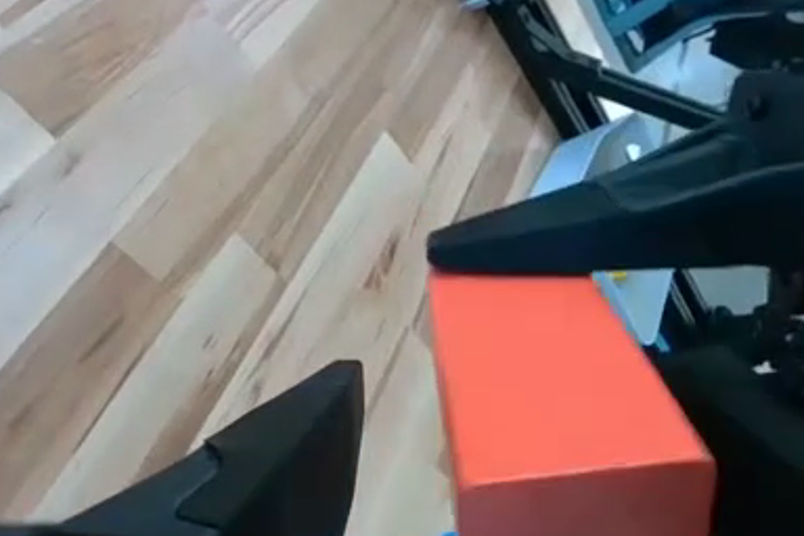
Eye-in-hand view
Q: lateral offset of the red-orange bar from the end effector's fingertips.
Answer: 0.3 cm right, approximately.
